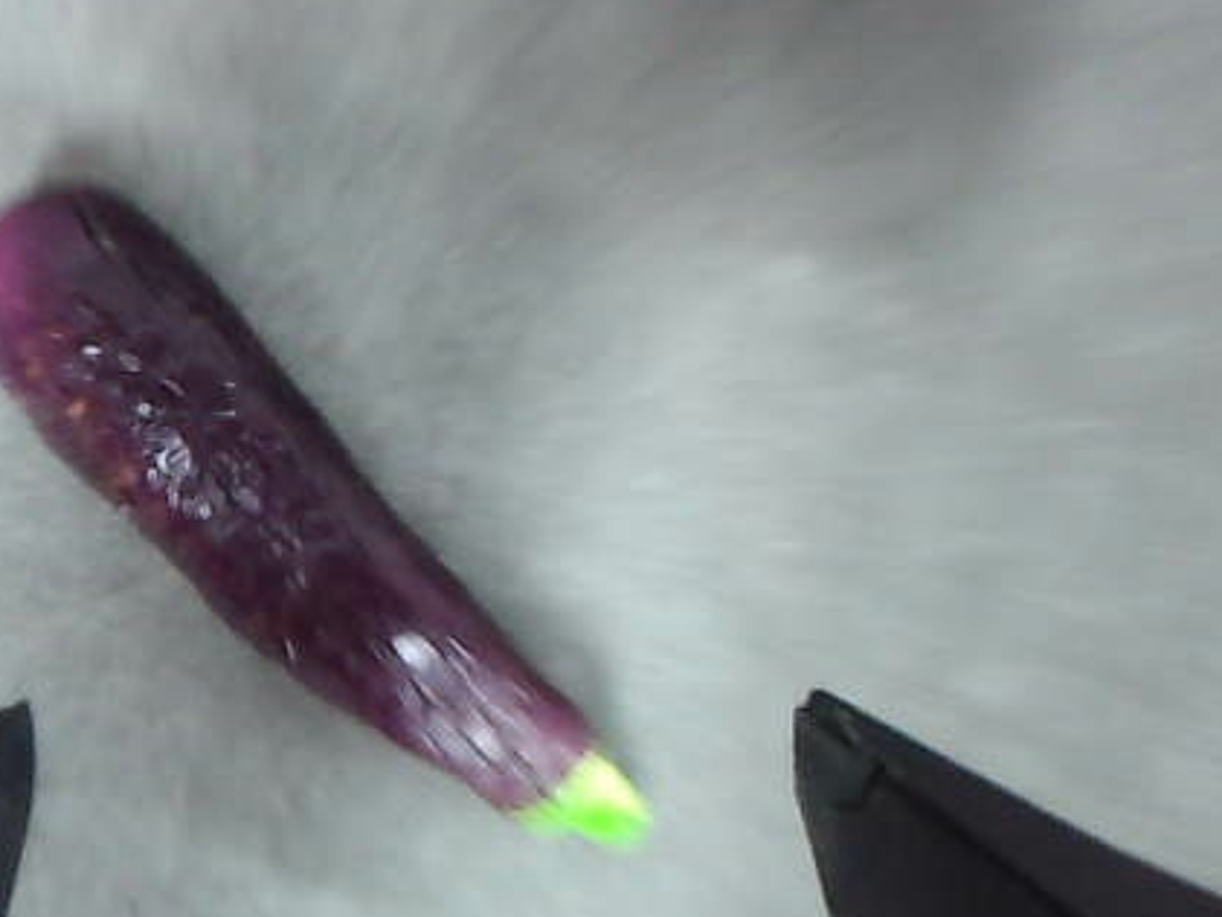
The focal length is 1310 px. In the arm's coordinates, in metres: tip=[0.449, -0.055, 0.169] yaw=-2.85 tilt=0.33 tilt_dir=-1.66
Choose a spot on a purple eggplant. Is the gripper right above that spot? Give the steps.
Purple eggplant: pixel (265, 529)
Spot straight below the gripper: (342, 588)
Offset right in the image ≈ -0.015 m
Offset up in the image ≈ 0.011 m
Image right, in the arm's axes = (cos(yaw), sin(yaw)) = (cos(-2.85), sin(-2.85)) = (-0.958, -0.287)
Image up, in the arm's axes = (-sin(yaw), cos(yaw)) = (0.287, -0.958)
Move = offset right · image right + offset up · image up = -0.015 · (-0.958, -0.287) + 0.011 · (0.287, -0.958) = (0.018, -0.006) m
Goal = tip + move = (0.449, -0.055) + (0.018, -0.006) = (0.467, -0.061) m
Distance to move = √(0.018² + (-0.006)²) = 0.019 m
Lined up (within 0.02 m)? 0.019 < 0.02, so yes
